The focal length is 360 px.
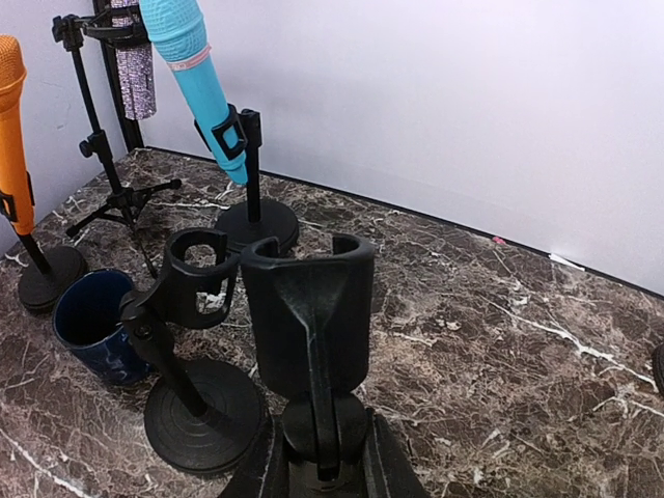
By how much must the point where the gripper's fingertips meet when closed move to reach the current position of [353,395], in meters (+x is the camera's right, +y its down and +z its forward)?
(0.008, -0.014, -0.007)

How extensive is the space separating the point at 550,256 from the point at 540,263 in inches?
2.07

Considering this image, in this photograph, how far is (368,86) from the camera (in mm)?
436

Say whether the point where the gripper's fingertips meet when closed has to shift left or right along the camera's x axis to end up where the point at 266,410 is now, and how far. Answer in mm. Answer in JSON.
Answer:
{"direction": "left", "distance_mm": 50}

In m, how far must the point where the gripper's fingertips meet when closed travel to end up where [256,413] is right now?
0.213

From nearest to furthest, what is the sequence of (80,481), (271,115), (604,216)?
(80,481)
(604,216)
(271,115)

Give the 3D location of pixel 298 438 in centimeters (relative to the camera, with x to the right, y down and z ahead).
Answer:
(-0.6, 4.5, 7.6)

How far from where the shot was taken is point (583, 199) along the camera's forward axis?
0.396 metres

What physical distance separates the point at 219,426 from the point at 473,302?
0.990ft

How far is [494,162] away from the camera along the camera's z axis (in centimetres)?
42.8

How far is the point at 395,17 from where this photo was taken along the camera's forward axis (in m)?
0.360

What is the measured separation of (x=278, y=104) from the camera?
50.6cm

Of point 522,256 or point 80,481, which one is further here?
point 522,256

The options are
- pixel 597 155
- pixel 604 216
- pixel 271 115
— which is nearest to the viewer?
pixel 597 155

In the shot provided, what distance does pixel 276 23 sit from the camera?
0.421 metres

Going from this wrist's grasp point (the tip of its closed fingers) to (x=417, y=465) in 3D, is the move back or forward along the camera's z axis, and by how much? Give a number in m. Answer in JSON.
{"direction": "forward", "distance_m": 0.164}

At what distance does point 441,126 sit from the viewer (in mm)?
430

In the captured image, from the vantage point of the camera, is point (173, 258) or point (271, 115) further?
point (271, 115)

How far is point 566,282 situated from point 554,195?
12.1 centimetres

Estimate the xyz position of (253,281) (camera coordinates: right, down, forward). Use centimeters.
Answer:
(-1.7, 0.8, 8.5)

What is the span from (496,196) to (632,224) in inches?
8.71

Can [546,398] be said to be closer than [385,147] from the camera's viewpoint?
Yes

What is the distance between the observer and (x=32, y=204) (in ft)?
0.971

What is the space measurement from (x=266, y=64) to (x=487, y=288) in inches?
17.02

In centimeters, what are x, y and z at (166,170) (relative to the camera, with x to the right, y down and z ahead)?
(-27.7, -14.1, 58.0)

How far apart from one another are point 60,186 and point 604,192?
904 mm

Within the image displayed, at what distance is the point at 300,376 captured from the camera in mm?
90
